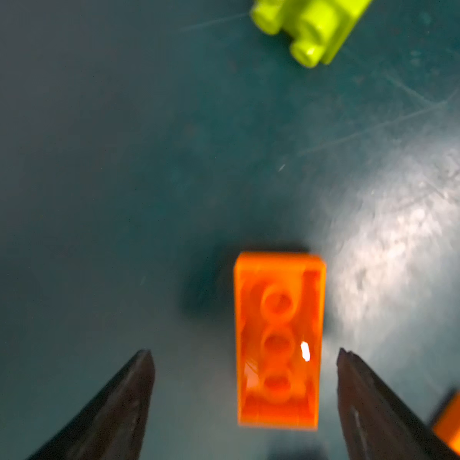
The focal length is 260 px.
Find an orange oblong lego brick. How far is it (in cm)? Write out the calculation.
Location: (279, 339)
Edge pixels: (235, 338), (321, 343)
Size in pixels = √((321 - 235)² + (343 - 338)²) = 86 px
True size ≈ 3.1 cm
Distance from the camera = focal length × true size / size in pixels = 260 × 3.1 / 86 = 9.4 cm
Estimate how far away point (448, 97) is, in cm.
8.9
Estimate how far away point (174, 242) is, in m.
0.10
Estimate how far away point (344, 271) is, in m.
0.10
